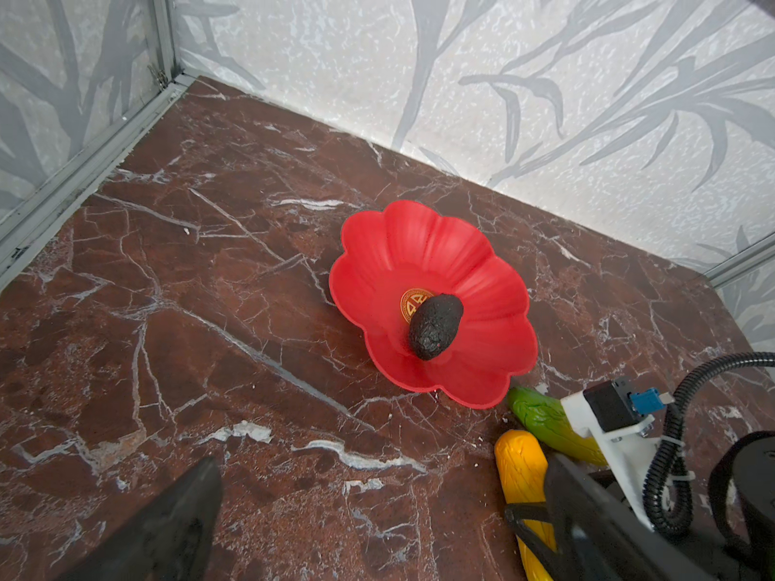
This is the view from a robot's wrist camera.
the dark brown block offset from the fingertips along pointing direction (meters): not in frame
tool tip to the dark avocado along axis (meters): 0.225
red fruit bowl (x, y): 422,236
